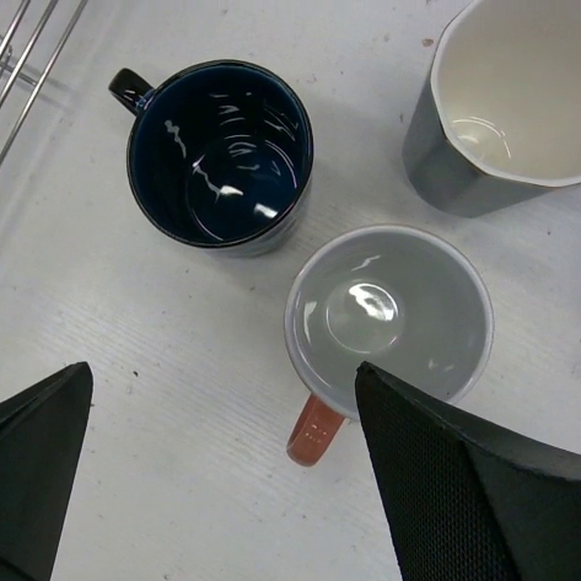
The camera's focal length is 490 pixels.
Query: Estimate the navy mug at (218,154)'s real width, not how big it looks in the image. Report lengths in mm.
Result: 88
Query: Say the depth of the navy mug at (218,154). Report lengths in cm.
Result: 30.1
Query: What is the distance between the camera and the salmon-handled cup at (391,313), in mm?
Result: 292
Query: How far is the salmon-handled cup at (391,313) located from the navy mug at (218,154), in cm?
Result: 14.5
